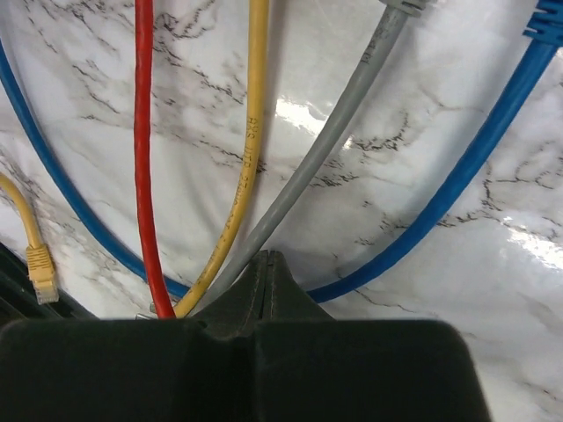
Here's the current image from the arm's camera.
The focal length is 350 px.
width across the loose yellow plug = 1.6 centimetres
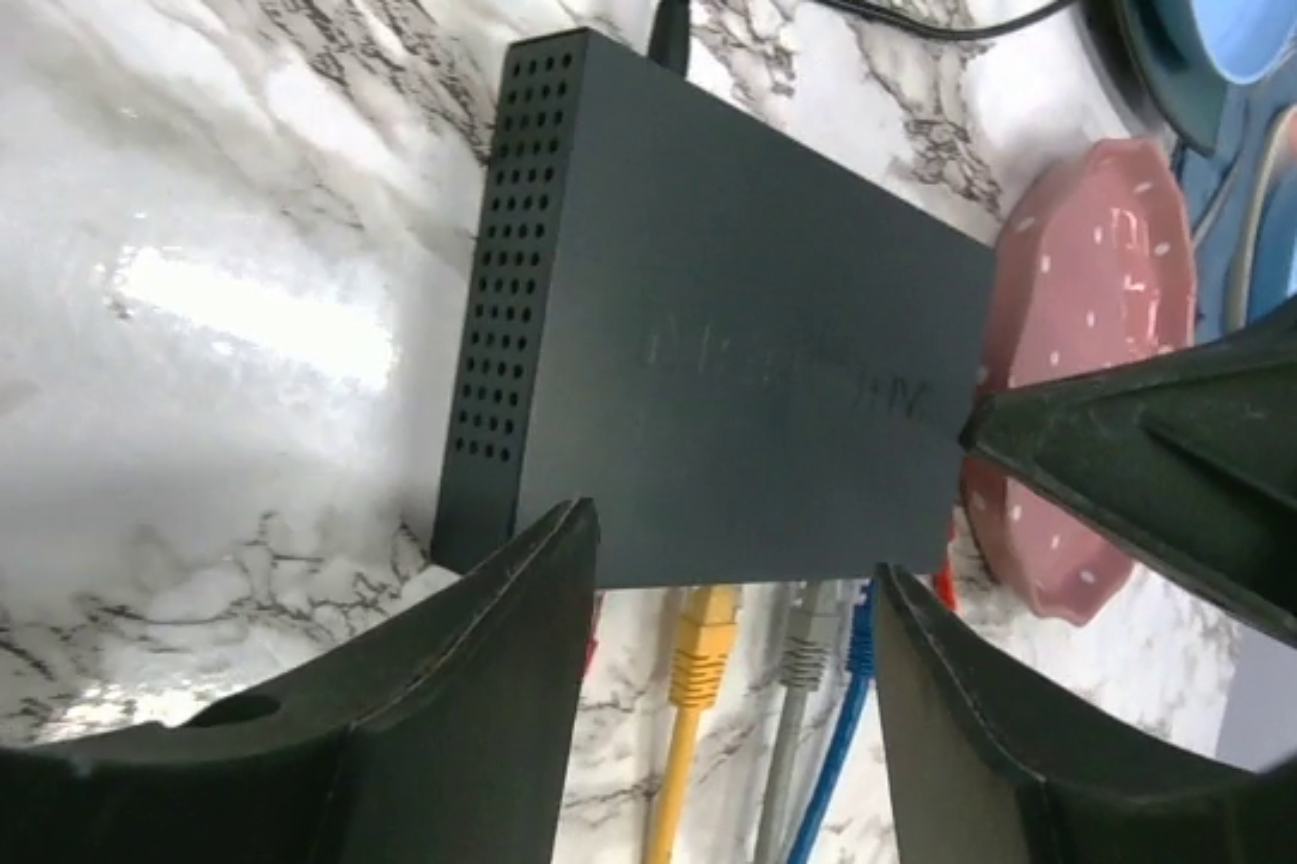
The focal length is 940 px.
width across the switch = 9.7 centimetres
